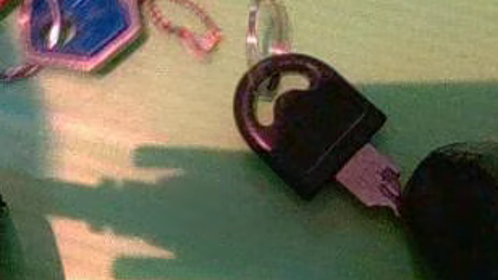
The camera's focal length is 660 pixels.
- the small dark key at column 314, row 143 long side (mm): 32
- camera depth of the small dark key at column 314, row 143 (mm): 103
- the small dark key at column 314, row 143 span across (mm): 19
